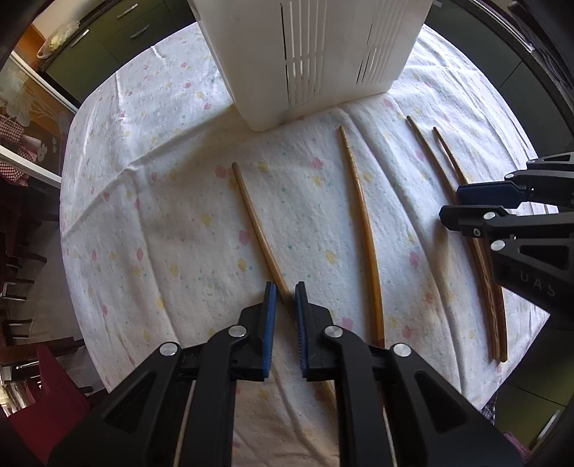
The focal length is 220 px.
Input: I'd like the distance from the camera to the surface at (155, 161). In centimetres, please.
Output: 15.1 cm
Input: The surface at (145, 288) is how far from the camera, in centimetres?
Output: 13.6 cm
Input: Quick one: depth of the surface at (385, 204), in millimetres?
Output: 134 mm
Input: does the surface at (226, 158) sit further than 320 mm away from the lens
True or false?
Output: false
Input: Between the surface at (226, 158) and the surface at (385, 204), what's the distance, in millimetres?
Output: 114 mm
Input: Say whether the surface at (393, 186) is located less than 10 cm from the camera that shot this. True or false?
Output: false
